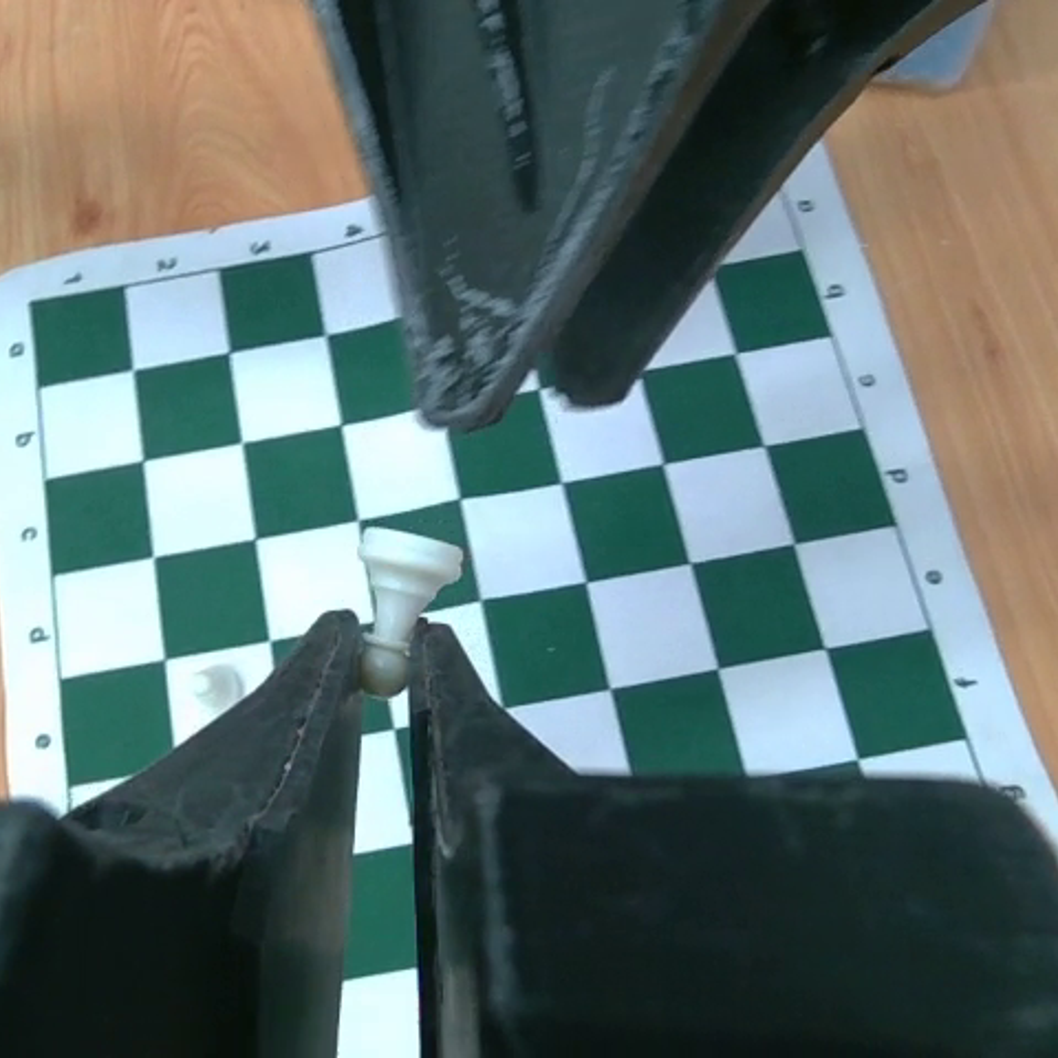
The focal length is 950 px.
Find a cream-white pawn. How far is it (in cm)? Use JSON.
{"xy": [415, 563], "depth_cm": 13.6}
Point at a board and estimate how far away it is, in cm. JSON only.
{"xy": [715, 607], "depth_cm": 32.4}
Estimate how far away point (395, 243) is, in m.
0.14
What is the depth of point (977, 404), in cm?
34.1
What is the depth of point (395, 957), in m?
0.30
